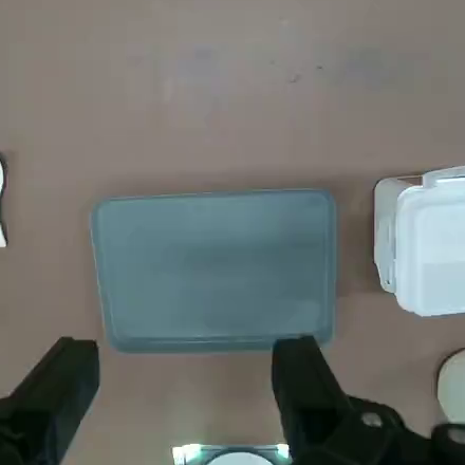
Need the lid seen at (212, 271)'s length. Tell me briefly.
I make the lid seen at (212, 271) about 35.0 centimetres.
